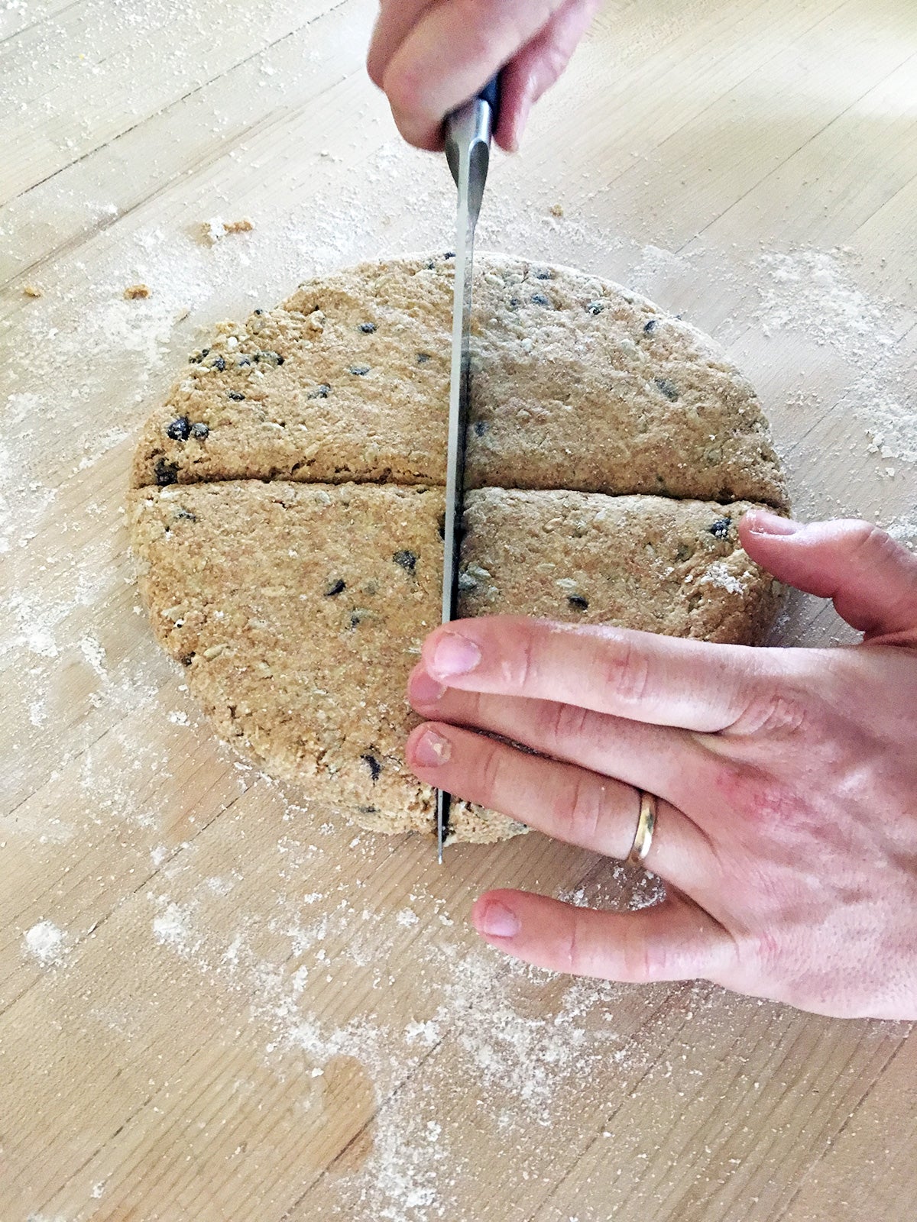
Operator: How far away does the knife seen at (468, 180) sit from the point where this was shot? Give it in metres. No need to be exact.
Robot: The depth is 0.40 metres.
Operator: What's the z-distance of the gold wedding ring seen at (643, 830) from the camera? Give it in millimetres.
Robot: Depth: 378 millimetres.
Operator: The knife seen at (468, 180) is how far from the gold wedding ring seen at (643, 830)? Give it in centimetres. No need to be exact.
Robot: Close to 18 centimetres.
